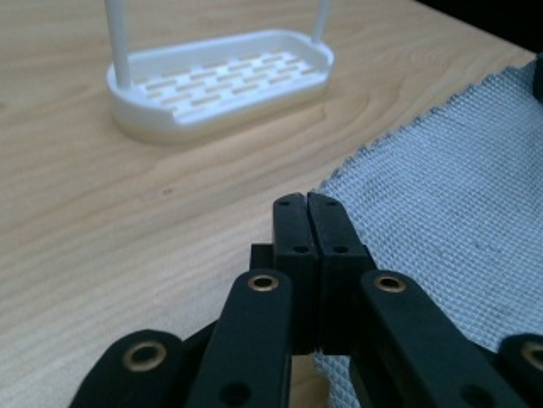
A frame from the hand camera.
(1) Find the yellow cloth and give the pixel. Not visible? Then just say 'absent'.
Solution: absent
